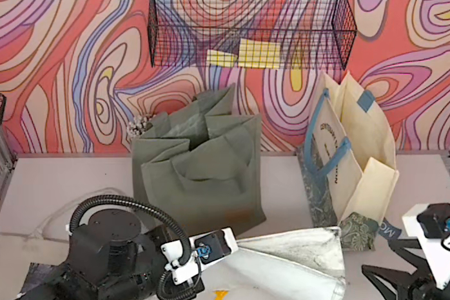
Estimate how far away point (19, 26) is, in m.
0.993
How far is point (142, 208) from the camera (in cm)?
45.6
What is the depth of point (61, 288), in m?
0.533
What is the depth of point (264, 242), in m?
0.659
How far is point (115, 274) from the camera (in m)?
0.511
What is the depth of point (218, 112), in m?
0.922
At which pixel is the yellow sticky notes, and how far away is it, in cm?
(259, 53), 93.6 cm
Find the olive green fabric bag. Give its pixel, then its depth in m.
(196, 160), 0.843 m
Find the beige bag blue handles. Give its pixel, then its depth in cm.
(349, 168), 92.1 cm
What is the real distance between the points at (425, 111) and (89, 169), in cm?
87.1
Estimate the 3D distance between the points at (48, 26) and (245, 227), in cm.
60.5
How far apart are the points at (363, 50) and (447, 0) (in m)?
0.181
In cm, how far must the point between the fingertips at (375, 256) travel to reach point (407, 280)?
8.9
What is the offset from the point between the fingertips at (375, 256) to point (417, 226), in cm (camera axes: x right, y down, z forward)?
0.9, -4.6, -10.8
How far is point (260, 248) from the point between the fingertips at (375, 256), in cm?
15.4
